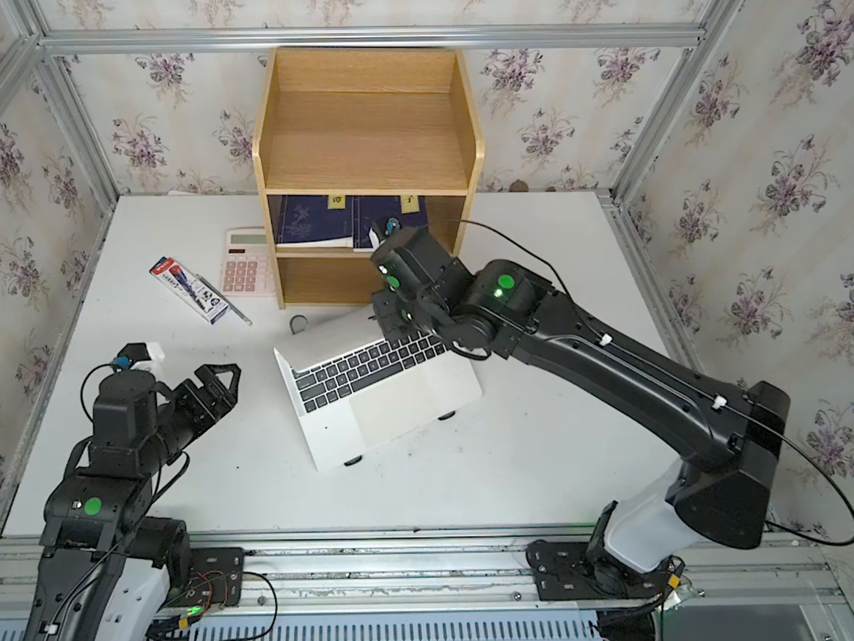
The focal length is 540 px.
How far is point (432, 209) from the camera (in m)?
0.94
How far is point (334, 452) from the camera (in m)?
0.84
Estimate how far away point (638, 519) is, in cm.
56.8
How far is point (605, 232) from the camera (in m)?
1.19
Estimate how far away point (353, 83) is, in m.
0.93
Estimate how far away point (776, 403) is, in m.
0.43
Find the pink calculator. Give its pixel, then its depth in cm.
(247, 270), 106.7 cm
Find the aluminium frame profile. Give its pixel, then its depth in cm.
(39, 44), 94.1 cm
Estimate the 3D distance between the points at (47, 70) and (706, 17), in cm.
118.7
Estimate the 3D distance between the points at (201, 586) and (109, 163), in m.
0.86
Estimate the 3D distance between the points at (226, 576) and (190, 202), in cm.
77.6
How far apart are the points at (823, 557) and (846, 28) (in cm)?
74.7
